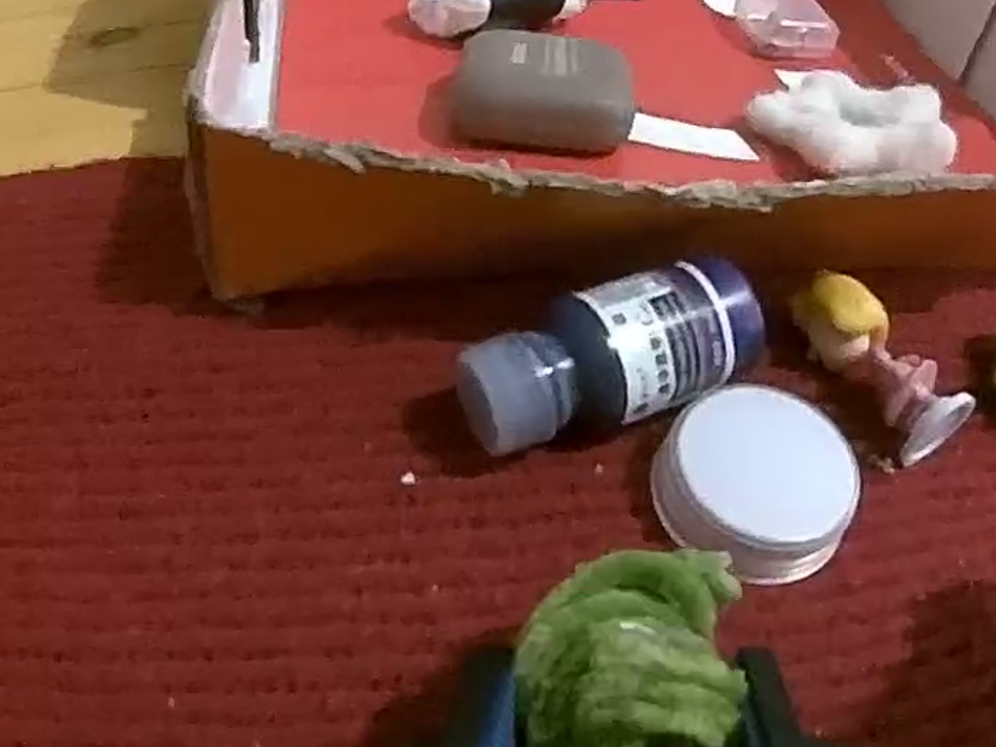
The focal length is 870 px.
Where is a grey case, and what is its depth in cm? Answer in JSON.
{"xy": [544, 91], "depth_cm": 20.8}
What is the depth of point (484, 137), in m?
0.21
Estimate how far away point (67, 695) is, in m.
0.12
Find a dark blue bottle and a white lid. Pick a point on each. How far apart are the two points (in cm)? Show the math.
Dark blue bottle: at (621, 357), depth ≈ 15.6 cm
White lid: at (757, 473), depth ≈ 16.0 cm
Gap in the image plane ≈ 3.3 cm
Depth gap = 16.0 - 15.6 = 0.4 cm
Distance = sqrt(gap in the image plane^2 + depth gap^2) = sqrt(3.3^2 + 0.4^2) = 3.3 cm
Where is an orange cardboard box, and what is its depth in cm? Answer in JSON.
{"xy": [689, 235], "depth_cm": 17.2}
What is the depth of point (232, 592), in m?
0.14
